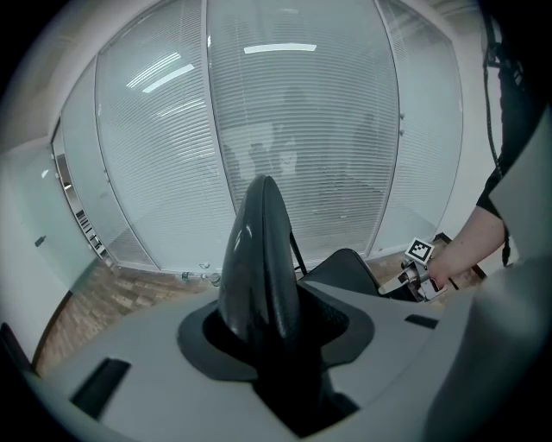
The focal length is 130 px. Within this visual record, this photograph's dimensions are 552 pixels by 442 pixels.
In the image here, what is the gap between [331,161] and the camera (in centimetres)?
67.5

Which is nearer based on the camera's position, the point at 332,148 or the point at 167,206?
the point at 332,148

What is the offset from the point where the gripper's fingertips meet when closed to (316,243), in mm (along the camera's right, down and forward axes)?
(302, 128, 866)

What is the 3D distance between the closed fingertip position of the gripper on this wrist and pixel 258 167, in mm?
686

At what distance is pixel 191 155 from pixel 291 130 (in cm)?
57.0

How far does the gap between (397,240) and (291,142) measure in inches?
50.53

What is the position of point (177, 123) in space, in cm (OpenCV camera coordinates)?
(-55.5, -54.9, 52.5)

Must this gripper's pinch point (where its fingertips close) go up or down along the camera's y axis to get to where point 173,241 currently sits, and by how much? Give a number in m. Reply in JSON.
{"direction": "down", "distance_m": 0.125}

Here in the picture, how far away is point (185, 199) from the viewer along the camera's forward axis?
763 millimetres

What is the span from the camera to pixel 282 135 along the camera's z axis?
608 millimetres

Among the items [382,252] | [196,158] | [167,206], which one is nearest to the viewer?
[196,158]

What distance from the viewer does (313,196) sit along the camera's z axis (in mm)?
782

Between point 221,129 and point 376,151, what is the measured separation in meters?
0.91

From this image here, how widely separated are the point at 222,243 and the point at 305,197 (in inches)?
26.89

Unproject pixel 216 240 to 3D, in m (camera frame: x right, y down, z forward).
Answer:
(-0.454, 0.151, 0.931)

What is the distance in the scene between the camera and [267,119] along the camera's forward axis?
56.6cm

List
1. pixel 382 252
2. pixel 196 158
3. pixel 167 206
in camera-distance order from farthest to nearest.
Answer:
pixel 382 252 → pixel 167 206 → pixel 196 158

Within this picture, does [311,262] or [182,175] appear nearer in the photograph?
[182,175]

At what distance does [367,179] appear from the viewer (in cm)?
71.6

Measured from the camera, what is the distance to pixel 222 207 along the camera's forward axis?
79.6cm

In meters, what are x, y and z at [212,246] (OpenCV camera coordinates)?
(-0.500, 0.206, 0.960)

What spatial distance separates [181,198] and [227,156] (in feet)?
1.40

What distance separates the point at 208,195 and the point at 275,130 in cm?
54.4

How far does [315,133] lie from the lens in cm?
60.2

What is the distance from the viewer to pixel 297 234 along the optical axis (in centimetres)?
92.6

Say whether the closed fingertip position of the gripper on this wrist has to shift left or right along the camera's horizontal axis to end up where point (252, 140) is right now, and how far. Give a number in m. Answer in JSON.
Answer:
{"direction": "left", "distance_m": 0.133}

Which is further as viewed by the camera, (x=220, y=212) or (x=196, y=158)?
(x=220, y=212)
